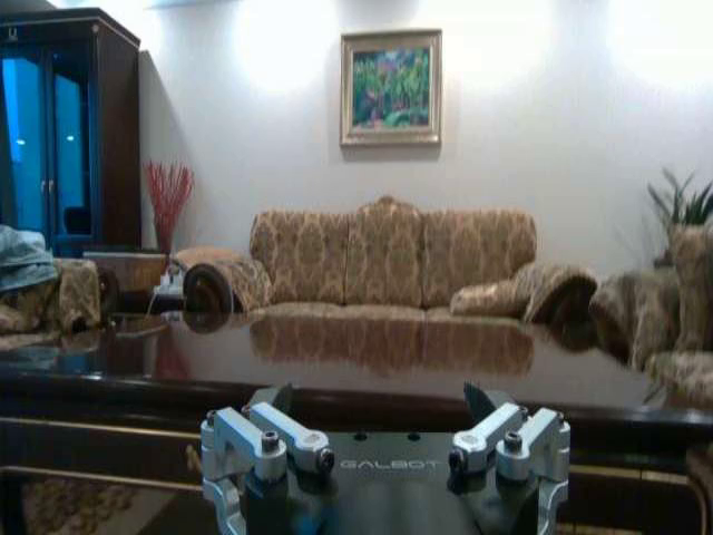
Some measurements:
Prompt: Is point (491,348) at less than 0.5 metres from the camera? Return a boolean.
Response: false

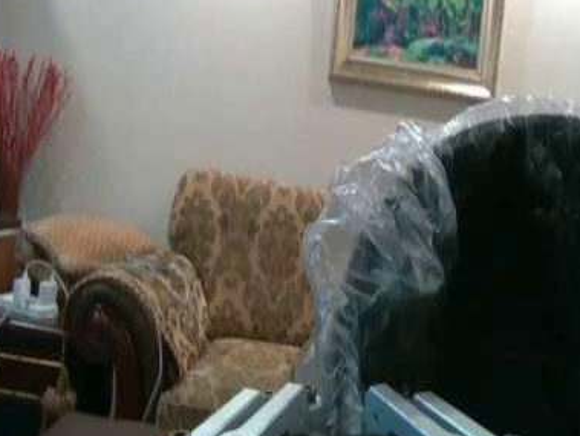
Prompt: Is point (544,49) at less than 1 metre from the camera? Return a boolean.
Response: false

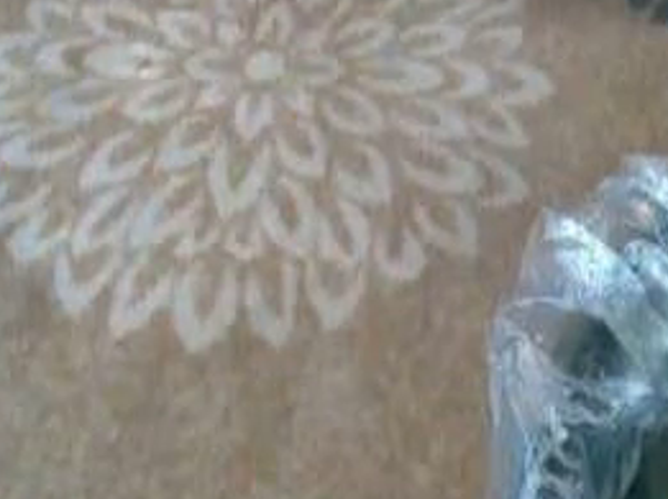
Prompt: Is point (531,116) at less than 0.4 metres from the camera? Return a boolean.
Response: false

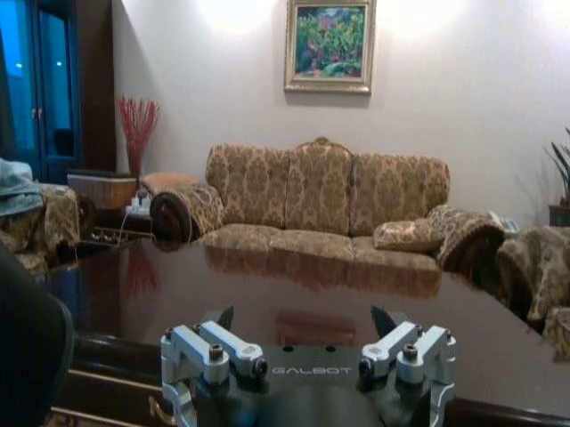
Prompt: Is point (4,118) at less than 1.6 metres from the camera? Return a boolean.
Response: false

